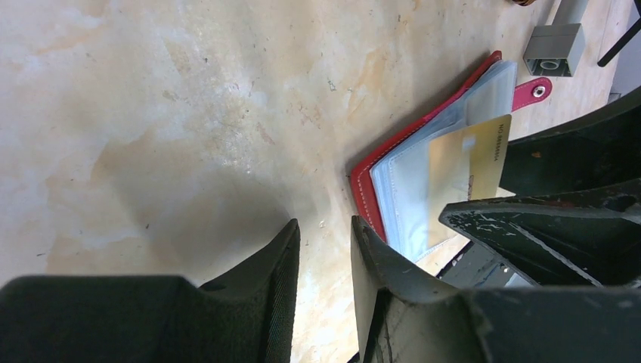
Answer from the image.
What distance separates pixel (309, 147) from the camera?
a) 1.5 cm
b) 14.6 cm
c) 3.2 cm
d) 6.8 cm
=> b
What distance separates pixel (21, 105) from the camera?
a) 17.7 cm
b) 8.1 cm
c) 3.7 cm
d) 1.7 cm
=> b
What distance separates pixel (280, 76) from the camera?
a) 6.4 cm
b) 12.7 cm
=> b
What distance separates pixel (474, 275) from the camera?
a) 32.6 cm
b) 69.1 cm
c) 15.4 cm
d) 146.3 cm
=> a
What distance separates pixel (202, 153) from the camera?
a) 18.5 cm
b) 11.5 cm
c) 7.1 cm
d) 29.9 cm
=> b
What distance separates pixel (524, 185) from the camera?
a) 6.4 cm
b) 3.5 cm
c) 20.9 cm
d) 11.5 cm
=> c
